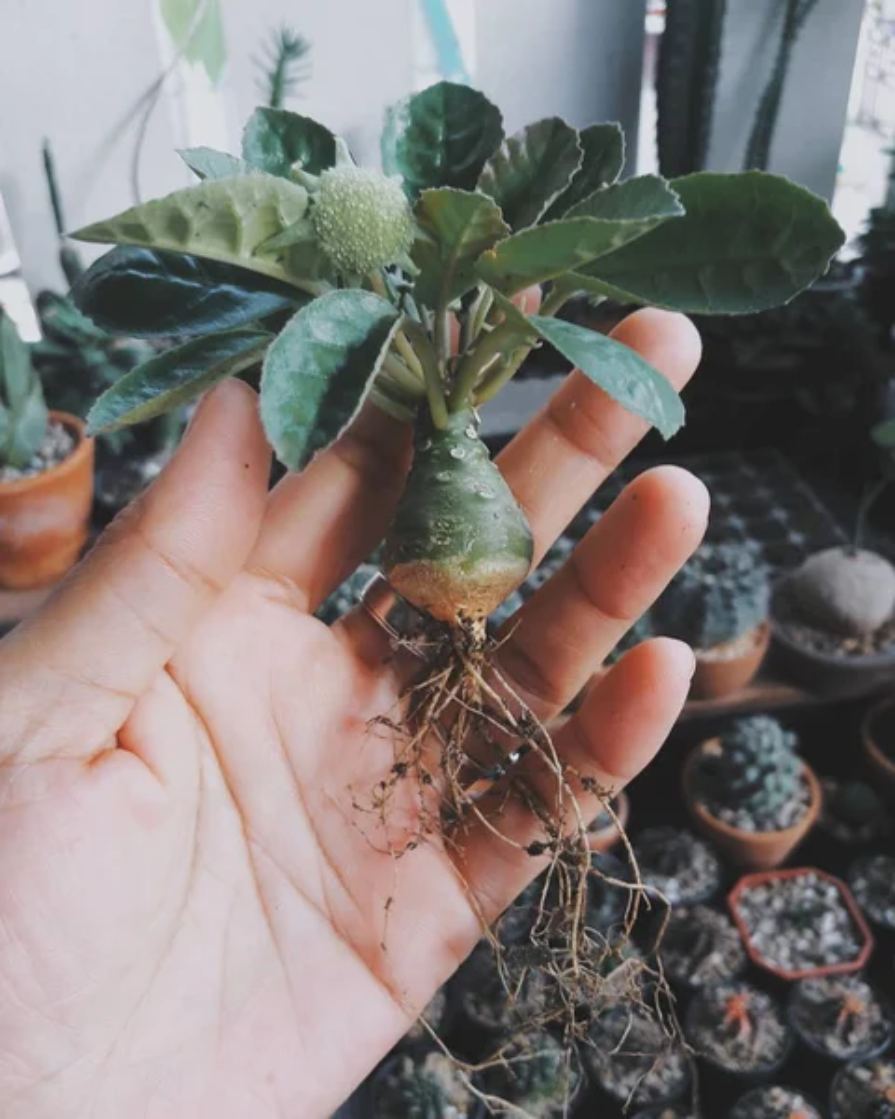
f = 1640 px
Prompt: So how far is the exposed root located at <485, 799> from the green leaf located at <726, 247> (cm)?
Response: 12.0 centimeters

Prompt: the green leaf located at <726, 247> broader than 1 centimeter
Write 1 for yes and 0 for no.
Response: 1

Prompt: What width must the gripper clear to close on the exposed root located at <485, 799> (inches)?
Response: 1.7 inches

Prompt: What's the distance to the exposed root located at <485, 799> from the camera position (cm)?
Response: 32.8 centimeters

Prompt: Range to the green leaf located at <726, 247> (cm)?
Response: 27.3 centimeters

